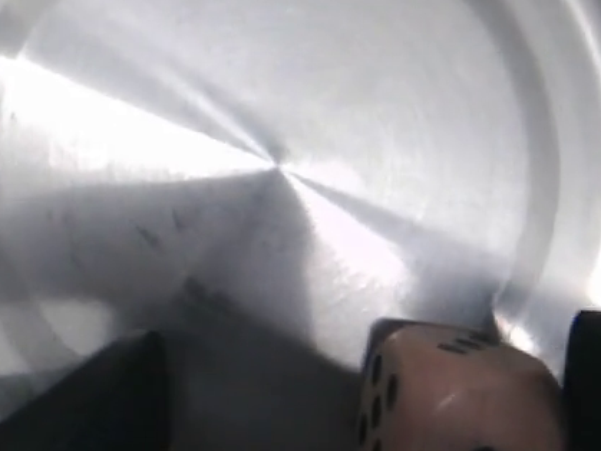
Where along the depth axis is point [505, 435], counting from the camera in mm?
100 mm
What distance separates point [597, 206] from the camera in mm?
142 mm
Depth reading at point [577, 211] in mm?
142 mm
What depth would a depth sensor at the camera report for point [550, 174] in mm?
143 mm
